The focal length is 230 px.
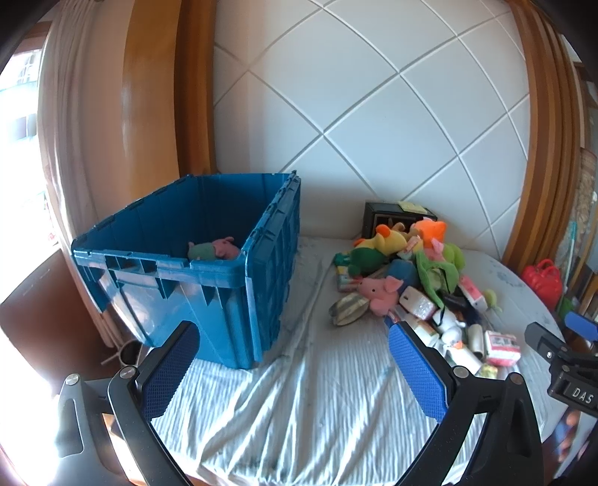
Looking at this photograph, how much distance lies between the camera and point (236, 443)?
0.30 meters

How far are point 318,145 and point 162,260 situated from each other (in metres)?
0.76

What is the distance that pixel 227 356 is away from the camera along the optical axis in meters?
0.41

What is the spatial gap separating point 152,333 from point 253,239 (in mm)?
356

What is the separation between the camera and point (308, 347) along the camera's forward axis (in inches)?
19.93

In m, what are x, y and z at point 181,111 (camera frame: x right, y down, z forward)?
(-0.444, -0.568, 0.697)

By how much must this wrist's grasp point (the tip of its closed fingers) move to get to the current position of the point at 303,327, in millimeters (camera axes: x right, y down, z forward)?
(22, 143, 422)

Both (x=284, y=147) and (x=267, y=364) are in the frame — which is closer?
(x=267, y=364)

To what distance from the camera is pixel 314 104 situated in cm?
75.1

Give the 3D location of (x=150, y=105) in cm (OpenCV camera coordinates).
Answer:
(-57.5, -59.6, 63.9)

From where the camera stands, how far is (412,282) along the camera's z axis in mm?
557

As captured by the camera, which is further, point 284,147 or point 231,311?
point 284,147

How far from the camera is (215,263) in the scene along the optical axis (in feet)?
0.89

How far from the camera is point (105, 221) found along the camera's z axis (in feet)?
1.29

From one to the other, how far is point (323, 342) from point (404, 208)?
1.992 feet

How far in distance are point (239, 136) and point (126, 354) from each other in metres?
1.38

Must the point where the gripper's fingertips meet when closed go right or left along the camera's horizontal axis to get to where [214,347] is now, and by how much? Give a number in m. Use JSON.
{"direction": "left", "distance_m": 0.155}

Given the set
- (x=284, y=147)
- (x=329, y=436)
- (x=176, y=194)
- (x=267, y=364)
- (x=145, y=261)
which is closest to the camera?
(x=145, y=261)

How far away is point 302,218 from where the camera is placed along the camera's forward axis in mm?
995

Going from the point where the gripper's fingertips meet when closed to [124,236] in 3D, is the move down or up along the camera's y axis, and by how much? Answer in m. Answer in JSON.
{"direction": "up", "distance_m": 0.083}

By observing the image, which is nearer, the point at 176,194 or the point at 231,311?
the point at 231,311

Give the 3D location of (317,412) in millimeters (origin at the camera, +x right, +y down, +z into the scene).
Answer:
(42, 299, 365)

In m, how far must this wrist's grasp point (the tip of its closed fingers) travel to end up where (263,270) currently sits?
0.17

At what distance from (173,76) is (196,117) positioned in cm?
21.4

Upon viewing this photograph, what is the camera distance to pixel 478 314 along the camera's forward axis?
0.54 metres

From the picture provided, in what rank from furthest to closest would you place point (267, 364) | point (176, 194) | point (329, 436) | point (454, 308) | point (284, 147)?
point (284, 147) > point (176, 194) > point (454, 308) > point (267, 364) > point (329, 436)

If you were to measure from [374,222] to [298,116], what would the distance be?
0.50m
